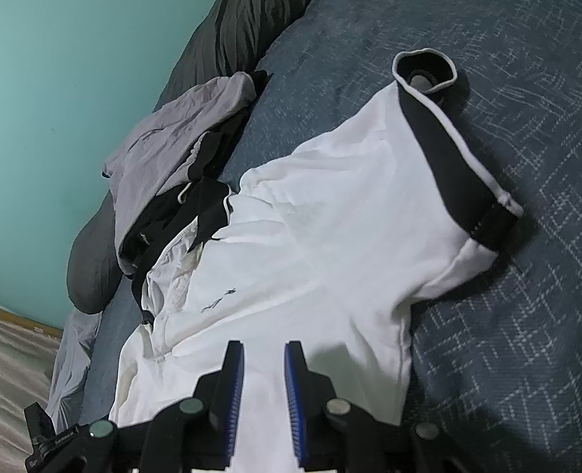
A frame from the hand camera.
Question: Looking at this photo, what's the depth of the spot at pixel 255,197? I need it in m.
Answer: 0.258

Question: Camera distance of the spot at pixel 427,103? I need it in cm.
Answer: 9.7

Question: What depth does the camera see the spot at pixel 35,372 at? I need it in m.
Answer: 1.252

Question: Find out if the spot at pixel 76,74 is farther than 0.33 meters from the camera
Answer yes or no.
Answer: yes

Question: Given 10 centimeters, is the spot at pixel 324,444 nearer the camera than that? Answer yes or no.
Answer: yes

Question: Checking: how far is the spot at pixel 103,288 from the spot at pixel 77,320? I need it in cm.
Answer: 39.4

